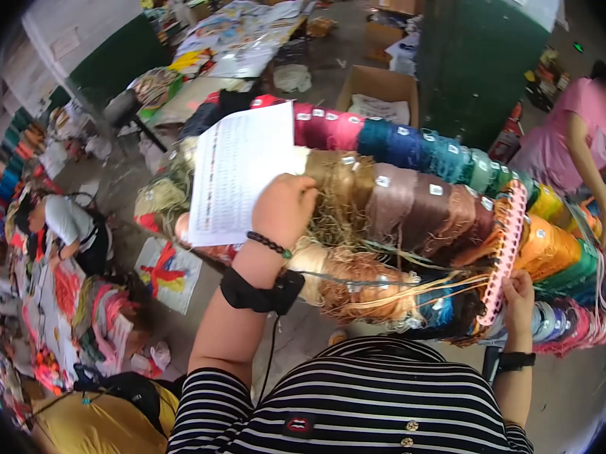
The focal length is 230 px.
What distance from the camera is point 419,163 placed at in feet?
1.73

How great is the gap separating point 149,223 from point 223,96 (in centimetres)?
40.8

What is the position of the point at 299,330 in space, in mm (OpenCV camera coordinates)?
(-27, 620, 1309)

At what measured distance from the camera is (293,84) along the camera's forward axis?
6.778ft

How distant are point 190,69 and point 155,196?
1.47m

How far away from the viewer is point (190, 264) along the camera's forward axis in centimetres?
157.3

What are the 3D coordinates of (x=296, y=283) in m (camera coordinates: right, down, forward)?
(-0.009, 0.085, 0.341)

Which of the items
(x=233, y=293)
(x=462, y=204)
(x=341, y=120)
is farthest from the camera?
(x=341, y=120)

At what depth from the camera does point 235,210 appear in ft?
1.38

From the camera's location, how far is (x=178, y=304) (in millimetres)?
1467

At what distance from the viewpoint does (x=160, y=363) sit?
4.053 feet

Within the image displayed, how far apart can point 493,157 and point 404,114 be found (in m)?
0.76

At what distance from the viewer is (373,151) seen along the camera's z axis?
53.9cm

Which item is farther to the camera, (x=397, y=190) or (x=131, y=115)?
(x=131, y=115)

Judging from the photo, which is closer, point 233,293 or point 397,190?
point 233,293

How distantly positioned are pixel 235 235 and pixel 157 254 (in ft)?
5.33

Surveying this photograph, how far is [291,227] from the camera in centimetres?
30.5

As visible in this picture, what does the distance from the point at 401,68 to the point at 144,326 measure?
9.534 ft

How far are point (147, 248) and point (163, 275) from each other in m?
0.31

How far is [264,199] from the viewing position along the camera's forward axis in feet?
1.05

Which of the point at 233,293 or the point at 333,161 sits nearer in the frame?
the point at 233,293

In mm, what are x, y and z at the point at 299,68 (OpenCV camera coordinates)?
(-49, -1831, 2235)

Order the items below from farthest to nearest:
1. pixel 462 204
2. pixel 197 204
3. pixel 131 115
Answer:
pixel 131 115, pixel 197 204, pixel 462 204
